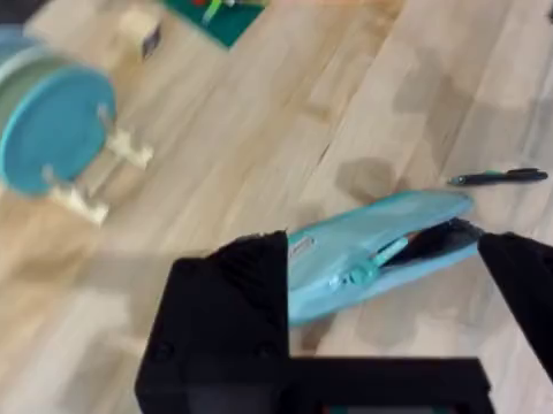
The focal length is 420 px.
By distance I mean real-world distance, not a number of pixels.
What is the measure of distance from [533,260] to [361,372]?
0.347 feet

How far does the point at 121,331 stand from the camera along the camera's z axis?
1.210 ft

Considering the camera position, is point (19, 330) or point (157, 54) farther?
point (157, 54)

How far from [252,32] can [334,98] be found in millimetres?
117

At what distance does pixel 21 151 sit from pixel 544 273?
0.319 meters

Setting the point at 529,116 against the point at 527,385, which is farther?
the point at 529,116

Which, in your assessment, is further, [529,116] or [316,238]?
[529,116]

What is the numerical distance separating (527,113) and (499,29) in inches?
4.95

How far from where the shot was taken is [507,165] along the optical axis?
519 mm

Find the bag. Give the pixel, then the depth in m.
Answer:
(378, 255), 0.332 m

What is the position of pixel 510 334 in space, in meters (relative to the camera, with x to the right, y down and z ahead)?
(0.266, 0.144, 0.466)

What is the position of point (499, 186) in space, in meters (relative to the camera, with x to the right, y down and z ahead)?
(0.274, -0.025, 0.508)

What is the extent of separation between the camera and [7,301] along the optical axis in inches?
13.89

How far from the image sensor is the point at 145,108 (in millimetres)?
421

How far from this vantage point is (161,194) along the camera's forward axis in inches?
15.95

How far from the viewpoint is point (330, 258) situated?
0.337m

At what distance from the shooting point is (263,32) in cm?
47.7

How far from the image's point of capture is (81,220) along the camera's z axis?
0.382 metres
